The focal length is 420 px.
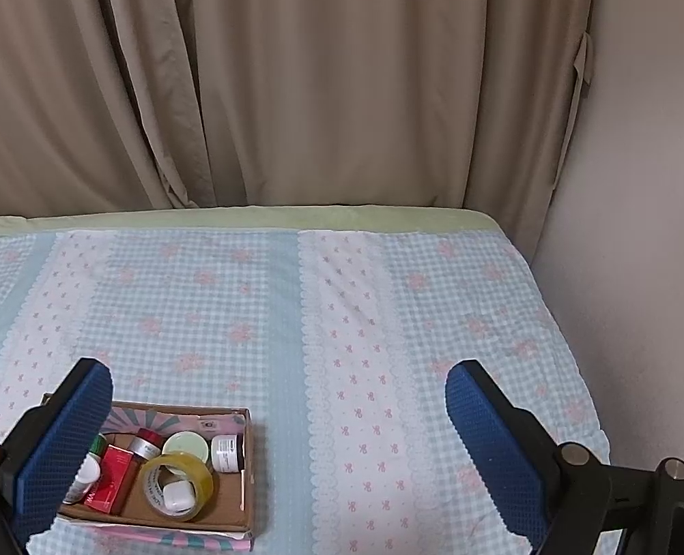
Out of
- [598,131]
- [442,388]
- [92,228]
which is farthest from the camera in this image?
[92,228]

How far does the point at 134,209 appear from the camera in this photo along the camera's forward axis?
954 mm

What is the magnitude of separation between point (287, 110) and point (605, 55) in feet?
2.31

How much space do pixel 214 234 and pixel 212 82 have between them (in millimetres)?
333

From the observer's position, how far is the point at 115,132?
2.674 ft

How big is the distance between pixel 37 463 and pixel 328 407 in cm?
57.6

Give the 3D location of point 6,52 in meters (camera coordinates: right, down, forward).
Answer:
(-0.723, -0.498, 0.597)

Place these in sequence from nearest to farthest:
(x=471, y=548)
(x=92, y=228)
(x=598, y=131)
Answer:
(x=471, y=548) < (x=598, y=131) < (x=92, y=228)

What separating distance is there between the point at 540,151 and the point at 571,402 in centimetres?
56.5

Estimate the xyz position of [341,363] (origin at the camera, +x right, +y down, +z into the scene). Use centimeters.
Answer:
(0.2, 14.0, 67.1)

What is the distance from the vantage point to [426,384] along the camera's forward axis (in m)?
0.65

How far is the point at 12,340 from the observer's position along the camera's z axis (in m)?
0.61

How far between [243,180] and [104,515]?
809 mm

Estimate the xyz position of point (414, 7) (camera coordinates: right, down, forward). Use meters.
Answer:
(0.163, -0.517, 0.686)

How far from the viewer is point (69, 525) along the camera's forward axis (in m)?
0.41

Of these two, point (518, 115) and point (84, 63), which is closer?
point (84, 63)

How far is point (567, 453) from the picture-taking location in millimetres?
74

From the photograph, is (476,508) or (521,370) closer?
(476,508)

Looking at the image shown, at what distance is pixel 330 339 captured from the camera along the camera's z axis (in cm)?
70.2

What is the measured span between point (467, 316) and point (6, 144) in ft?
3.80

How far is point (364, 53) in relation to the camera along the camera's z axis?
0.74m

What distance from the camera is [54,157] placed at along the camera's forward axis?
31.37 inches
